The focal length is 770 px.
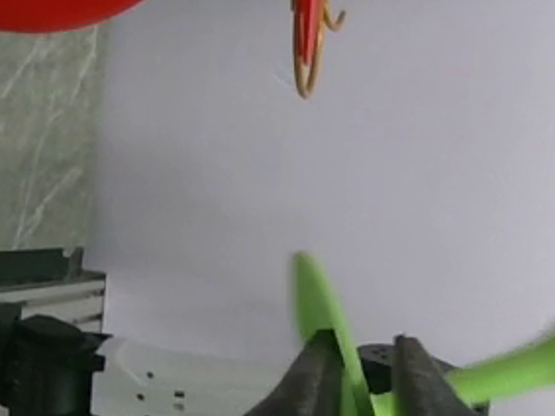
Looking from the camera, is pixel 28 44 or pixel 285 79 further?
pixel 285 79

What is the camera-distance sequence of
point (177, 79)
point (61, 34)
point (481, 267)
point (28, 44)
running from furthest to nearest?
point (177, 79)
point (481, 267)
point (61, 34)
point (28, 44)

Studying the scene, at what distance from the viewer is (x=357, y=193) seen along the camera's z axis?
0.888m

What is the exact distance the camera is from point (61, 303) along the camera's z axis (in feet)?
2.812

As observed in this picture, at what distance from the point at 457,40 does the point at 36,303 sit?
1.762 ft

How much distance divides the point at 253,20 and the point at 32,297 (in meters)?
0.395

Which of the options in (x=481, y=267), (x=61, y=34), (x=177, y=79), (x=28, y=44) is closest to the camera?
(x=28, y=44)

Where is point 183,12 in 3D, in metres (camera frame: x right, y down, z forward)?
(-0.108, -0.229, 0.933)

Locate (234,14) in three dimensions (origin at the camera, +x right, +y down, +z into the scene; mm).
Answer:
(-48, -225, 920)

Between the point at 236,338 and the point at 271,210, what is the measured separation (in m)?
0.157

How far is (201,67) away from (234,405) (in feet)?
1.511

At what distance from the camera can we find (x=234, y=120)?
0.919 metres

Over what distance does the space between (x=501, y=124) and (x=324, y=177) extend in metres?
0.212

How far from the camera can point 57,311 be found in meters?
0.855

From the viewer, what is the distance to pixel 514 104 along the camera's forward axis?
2.796 feet

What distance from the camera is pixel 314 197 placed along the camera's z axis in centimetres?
89.9

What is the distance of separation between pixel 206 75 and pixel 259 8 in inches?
3.92

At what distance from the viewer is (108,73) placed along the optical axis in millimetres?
948

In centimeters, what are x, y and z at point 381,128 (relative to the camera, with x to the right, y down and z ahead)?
(12.1, -9.1, 88.3)

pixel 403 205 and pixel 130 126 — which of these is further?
pixel 130 126

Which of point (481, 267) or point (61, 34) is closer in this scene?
point (61, 34)

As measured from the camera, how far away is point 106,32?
90.7 centimetres

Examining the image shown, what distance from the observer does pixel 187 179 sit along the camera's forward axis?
36.60 inches
